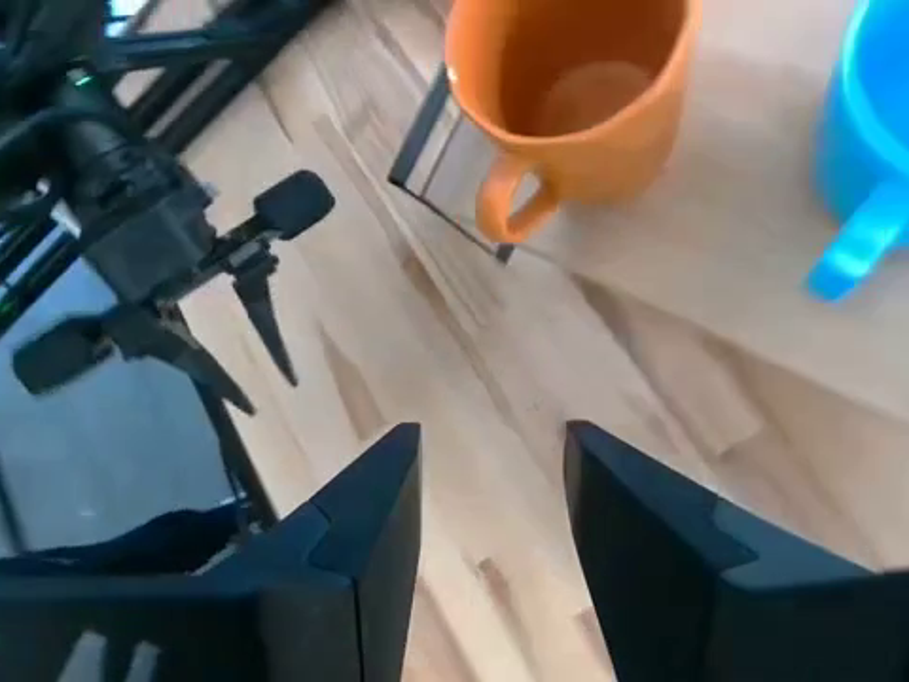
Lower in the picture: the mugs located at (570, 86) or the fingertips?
the fingertips
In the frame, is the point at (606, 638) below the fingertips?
yes
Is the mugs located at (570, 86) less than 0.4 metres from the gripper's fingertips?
yes
